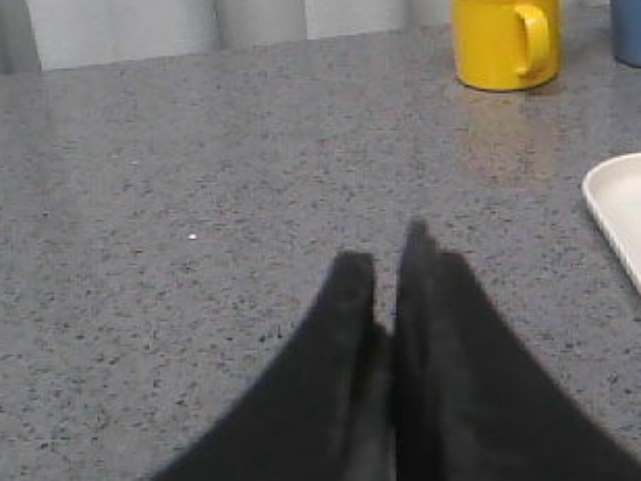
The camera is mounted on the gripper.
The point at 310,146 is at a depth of 593 mm.
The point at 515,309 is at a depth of 422 mm.
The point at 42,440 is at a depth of 396 mm.
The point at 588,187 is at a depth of 481 mm.
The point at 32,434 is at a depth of 399 mm.
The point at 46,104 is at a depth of 707 mm.
